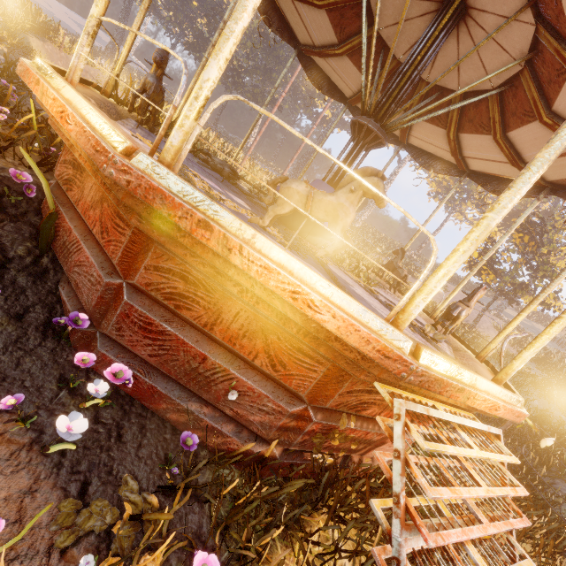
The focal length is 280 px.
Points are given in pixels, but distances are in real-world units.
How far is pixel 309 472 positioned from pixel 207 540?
125cm

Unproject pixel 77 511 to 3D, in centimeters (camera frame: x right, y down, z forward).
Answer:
(-116, 129, 160)

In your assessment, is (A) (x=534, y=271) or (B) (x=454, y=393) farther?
(A) (x=534, y=271)

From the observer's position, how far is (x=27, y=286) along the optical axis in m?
2.52

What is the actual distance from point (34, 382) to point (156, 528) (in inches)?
53.4

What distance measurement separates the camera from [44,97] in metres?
2.13

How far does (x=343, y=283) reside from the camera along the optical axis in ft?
10.7

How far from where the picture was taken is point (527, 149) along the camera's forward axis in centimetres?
495

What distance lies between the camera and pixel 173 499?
6.56 ft

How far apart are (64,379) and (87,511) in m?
1.01

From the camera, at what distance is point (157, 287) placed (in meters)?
2.20

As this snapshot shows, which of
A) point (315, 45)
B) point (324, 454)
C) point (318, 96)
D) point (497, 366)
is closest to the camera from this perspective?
point (324, 454)

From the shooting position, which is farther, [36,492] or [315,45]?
[315,45]

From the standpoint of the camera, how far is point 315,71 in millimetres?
7500

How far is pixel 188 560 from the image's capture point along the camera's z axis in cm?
176

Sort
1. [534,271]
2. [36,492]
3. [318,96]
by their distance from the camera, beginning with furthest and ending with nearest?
[318,96]
[534,271]
[36,492]

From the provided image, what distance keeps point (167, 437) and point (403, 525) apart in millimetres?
1814

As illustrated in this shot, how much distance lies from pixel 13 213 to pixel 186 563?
3.37 meters

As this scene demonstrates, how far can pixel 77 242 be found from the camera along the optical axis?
2.59 metres

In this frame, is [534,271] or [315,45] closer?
[315,45]

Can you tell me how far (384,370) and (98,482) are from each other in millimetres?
1970

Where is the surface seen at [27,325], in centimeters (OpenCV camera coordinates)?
(-211, 35, 234)

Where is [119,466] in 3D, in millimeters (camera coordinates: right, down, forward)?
(-1127, 1268, 1955)
